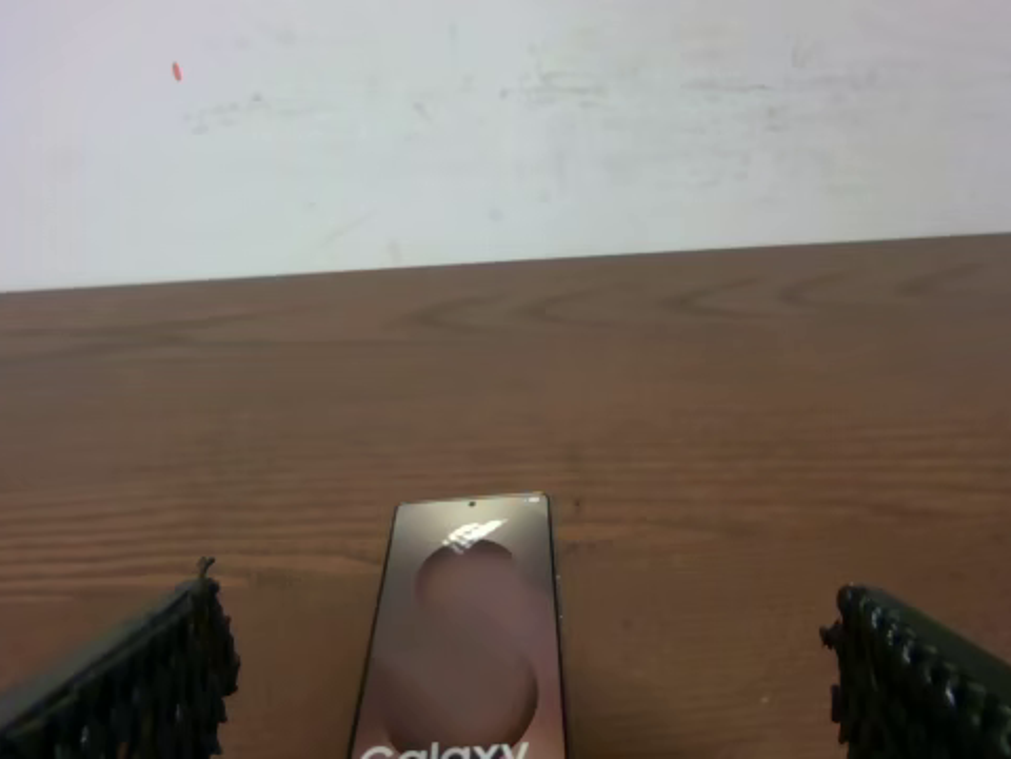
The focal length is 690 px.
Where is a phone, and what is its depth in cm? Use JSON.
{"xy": [464, 673], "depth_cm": 26.5}
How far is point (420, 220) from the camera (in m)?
0.585
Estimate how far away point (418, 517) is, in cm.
33.7
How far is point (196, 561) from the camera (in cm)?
31.6
